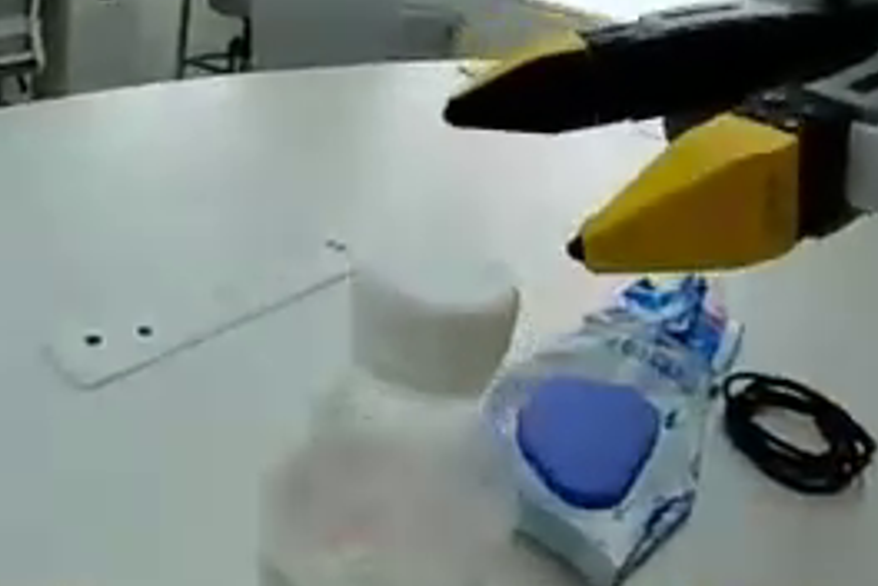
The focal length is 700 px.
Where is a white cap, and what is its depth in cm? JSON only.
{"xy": [434, 314], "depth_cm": 12.5}
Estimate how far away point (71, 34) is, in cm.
286.4
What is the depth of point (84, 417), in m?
0.334
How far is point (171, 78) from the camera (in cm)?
334.3
